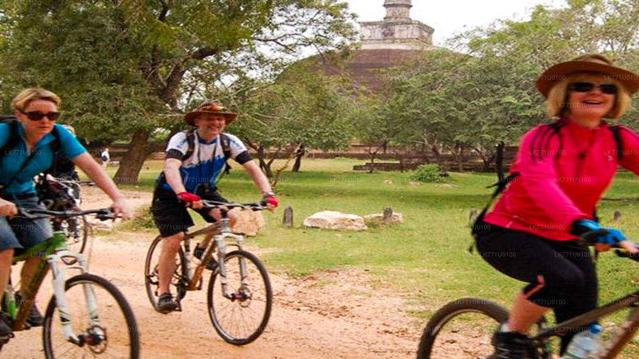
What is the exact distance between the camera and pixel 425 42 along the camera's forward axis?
33000mm

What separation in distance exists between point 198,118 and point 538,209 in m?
3.19

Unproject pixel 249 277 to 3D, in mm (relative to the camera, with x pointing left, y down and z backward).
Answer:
(519, 727, -5734)

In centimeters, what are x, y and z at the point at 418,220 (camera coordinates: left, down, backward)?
(-217, 89, -1692)

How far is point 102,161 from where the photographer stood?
3962cm

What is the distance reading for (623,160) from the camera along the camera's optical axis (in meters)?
3.53

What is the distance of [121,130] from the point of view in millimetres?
23734

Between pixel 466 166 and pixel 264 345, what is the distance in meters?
36.6

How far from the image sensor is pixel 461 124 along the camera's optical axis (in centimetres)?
2339

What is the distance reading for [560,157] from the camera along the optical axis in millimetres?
3434

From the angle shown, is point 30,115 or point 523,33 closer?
point 30,115

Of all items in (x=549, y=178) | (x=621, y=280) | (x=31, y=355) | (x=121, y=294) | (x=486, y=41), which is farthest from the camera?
(x=486, y=41)

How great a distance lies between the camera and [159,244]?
7.23m

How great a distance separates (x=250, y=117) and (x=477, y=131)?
24.4ft

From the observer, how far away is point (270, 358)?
217 inches

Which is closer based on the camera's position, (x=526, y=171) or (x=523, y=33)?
(x=526, y=171)

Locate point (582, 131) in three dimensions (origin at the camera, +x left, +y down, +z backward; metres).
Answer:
(-1.18, -0.22, -3.48)

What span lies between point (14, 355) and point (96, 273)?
3683 millimetres

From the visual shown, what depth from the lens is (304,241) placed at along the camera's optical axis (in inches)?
496

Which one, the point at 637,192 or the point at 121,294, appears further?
the point at 637,192

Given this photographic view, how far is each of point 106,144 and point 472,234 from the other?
4118cm

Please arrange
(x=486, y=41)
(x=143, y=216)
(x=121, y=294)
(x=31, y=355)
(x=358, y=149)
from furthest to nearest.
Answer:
(x=358, y=149) > (x=486, y=41) > (x=143, y=216) > (x=31, y=355) > (x=121, y=294)

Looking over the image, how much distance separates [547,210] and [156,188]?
3777 mm
